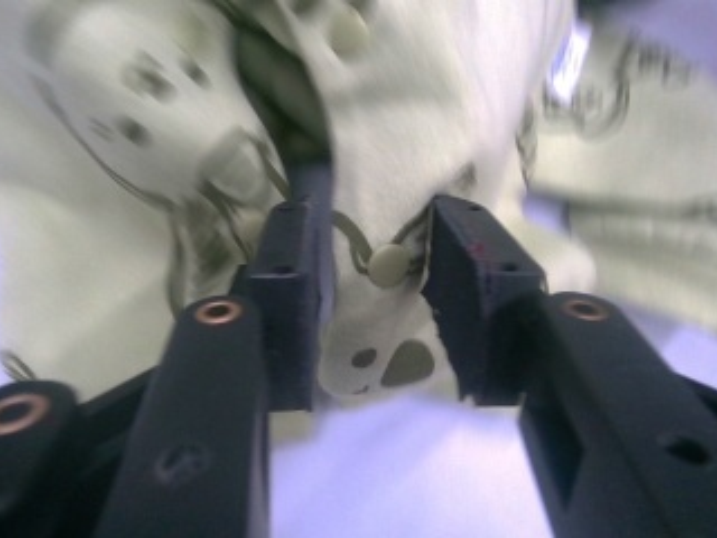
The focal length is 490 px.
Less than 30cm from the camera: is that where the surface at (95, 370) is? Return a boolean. true
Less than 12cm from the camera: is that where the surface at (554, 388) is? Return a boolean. true
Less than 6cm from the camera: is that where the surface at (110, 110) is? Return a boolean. false
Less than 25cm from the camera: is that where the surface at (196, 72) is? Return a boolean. true
